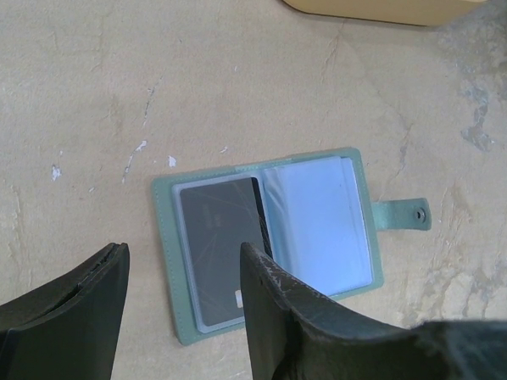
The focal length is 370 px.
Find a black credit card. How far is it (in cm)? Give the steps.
Position in the image: (222, 209)
Edges: (216, 183), (238, 317)
Size in the image = sqrt((238 - 216)^2 + (317 - 183)^2) = 136 px
Real size: about 8.5 cm
Depth = focal length * real size / size in the image = 370 * 8.5 / 136 = 23.1 cm
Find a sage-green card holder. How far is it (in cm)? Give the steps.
Position in the image: (290, 203)
Edges: (166, 262), (430, 218)
Size in the image = sqrt((430 - 166)^2 + (262 - 218)^2) = 268 px
Real size: about 17.5 cm
Depth = focal length * real size / size in the image = 370 * 17.5 / 268 = 24.2 cm
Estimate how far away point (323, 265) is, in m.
0.25
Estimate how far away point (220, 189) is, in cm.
23.5
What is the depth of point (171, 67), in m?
0.24
